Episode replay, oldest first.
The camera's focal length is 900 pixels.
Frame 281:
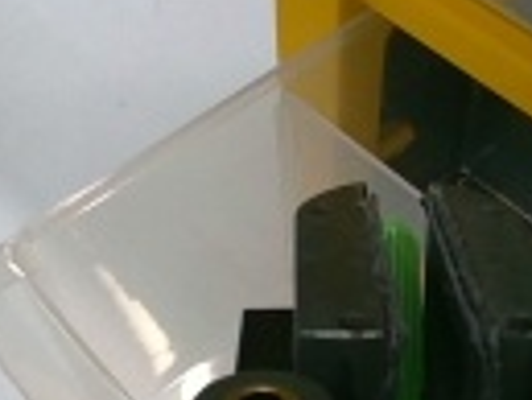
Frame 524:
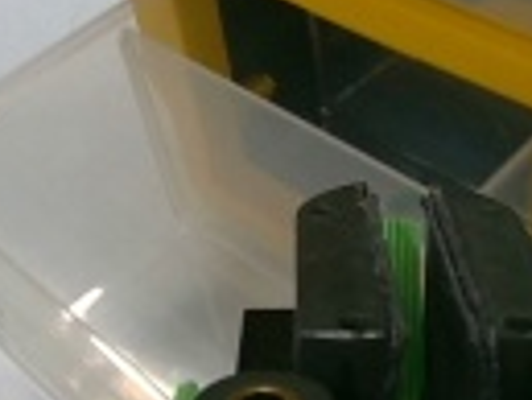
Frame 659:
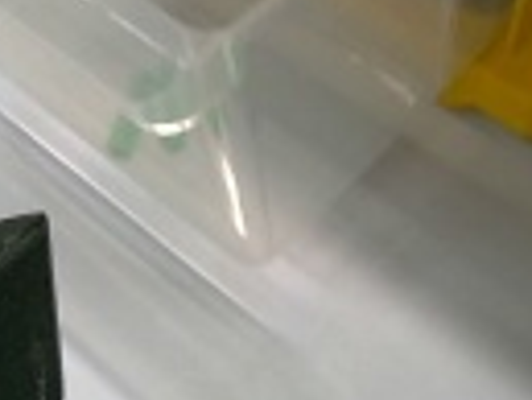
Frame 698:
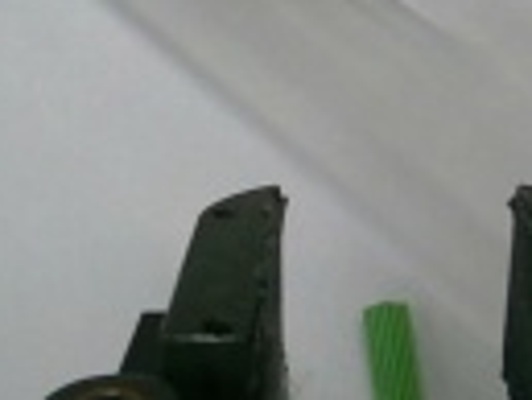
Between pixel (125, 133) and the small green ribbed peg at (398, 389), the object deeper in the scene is pixel (125, 133).
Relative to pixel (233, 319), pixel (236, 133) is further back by 8 centimeters.
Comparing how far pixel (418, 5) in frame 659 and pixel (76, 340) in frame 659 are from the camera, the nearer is pixel (418, 5) in frame 659.
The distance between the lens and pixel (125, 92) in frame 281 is 35 centimeters.
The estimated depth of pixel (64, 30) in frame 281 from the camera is 38 centimeters.
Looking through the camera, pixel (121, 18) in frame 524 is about 24 centimeters away.
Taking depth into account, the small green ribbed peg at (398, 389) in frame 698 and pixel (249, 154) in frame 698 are 5 centimeters apart.
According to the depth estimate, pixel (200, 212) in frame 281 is 19 centimeters from the camera.
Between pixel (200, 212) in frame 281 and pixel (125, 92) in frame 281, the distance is 17 centimeters.
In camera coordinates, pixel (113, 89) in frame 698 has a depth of 16 centimeters.
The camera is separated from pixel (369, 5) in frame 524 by 20 centimeters.
